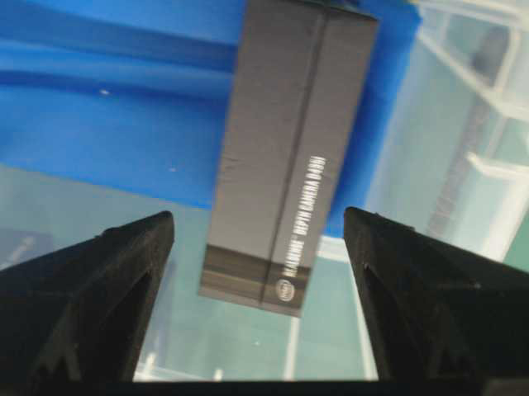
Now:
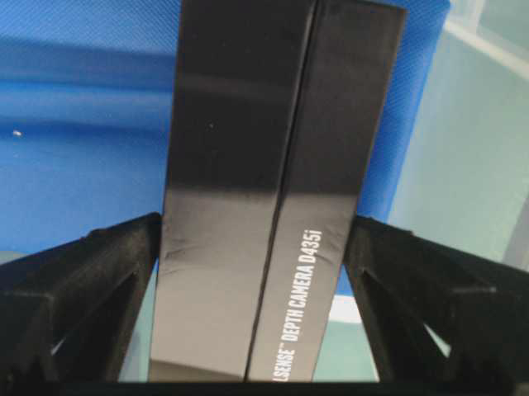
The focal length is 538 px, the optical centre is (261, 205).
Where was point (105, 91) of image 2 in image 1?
[172, 66]
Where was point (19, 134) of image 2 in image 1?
[106, 92]
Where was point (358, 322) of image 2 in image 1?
[344, 262]
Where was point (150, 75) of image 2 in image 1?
[206, 56]
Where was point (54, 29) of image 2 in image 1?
[142, 18]
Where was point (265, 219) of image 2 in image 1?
[287, 142]
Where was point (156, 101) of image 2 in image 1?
[208, 76]
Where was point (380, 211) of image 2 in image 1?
[365, 168]
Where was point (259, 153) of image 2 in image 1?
[287, 99]
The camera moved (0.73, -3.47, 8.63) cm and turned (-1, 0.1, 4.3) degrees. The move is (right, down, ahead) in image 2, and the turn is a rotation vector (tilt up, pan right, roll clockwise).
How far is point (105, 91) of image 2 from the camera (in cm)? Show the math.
In image 1: (172, 66)
Lens distortion: small
Without the rotation = (172, 66) rotated by (1, -0.1, -4.3) degrees = (160, 63)
Shift in x = 160 − 105 = 55 px
Pixels from centre = 160 − 261 = -101 px
Depth = (focal length × move right − pixels from centre × move ahead) ÷ shift = (538 × 0.73 − (-101) × 8.63) ÷ 55 = (392.74 − (-871.63)) ÷ 55 = 1264.37 ÷ 55 = 23.0 cm
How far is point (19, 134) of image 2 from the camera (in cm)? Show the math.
In image 1: (106, 92)
Lens distortion: small
Without the rotation = (106, 92) rotated by (1, -0.1, -4.3) degrees = (96, 94)
Shift in x = 96 − 19 = 77 px
Pixels from centre = 96 − 261 = -165 px
Depth = (focal length × move right − pixels from centre × move ahead) ÷ shift = (538 × 0.73 − (-165) × 8.63) ÷ 77 = (392.74 − (-1423.95)) ÷ 77 = 1816.69 ÷ 77 = 23.6 cm
